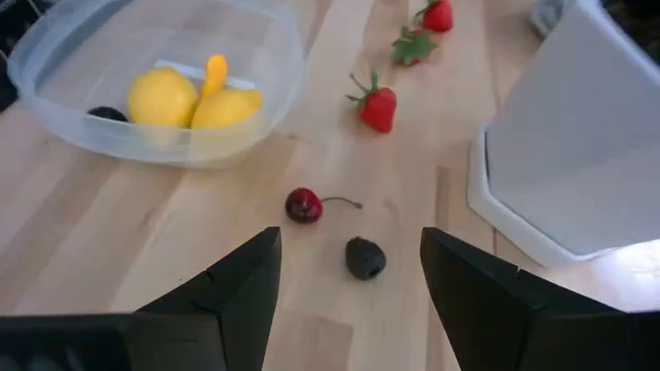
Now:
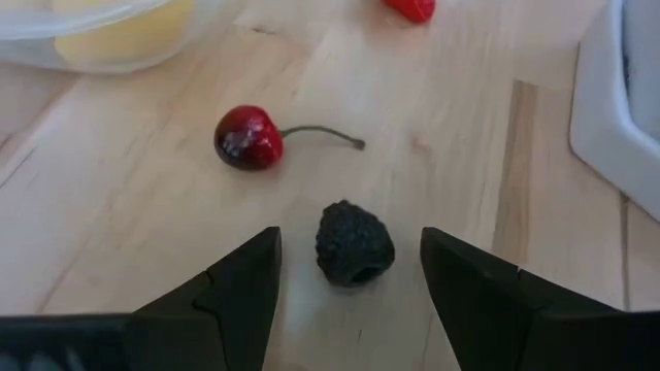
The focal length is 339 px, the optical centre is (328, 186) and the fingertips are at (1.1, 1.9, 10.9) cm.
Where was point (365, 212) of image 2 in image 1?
[371, 242]
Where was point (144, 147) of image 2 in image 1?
[237, 213]
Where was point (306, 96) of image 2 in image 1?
[326, 179]
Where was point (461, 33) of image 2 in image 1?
[407, 137]
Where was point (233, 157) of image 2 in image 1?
[297, 216]
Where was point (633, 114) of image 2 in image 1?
[491, 190]
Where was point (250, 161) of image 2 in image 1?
[305, 218]
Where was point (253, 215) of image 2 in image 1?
[306, 248]
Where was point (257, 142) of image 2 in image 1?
[310, 207]
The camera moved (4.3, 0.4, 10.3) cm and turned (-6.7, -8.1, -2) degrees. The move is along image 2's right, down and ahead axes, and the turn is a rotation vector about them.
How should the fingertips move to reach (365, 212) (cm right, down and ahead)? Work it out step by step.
Match in image 1: (371, 242)
Lens distortion: small
With the camera's turn undone = (371, 242) rotated by (6.7, 8.1, 2) degrees = (419, 205)
Parallax in x = 419 - 365 = 54 px
Pixels from centre = 419 - 328 = 91 px
Depth = (focal length × move right - pixels from centre × move ahead) / parallax = (339 × 4.3 - 91 × 10.3) / 54 = (1457.7 - 937.3) / 54 = 520.4 / 54 = 9.6 cm
Right of the camera = (x - centre x) × depth / focal length = (365 - 328) × 9.6 / 339 = 1.0 cm
Down from the camera = (y - centre y) × depth / focal length = (212 - 186) × 9.6 / 339 = 0.7 cm
From the fingertips = (right, down, depth) - fingertips = (1.0, 0.7, 9.6) - (1.1, 1.9, 10.9) = (-0.1, -1.2, -1.3) cm
Between the fingers? maybe
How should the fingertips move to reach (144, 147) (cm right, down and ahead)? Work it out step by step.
Match in image 1: (237, 213)
Lens distortion: small
With the camera's turn undone = (237, 213) rotated by (6.7, 8.1, 2) degrees = (287, 171)
Parallax in x = 287 - 144 = 143 px
Pixels from centre = 287 - 328 = -41 px
Depth = (focal length × move right - pixels from centre × move ahead) / parallax = (339 × 4.3 - (-41) × 10.3) / 143 = (1457.7 - (-422.3)) / 143 = 1880 / 143 = 13.1 cm
Right of the camera = (x - centre x) × depth / focal length = (144 - 328) × 13.1 / 339 = -7.1 cm
Down from the camera = (y - centre y) × depth / focal length = (147 - 186) × 13.1 / 339 = -1.5 cm
From the fingertips = (right, down, depth) - fingertips = (-7.1, -1.5, 13.1) - (1.1, 1.9, 10.9) = (-8.2, -3.4, 2.2) cm
Between the fingers? no
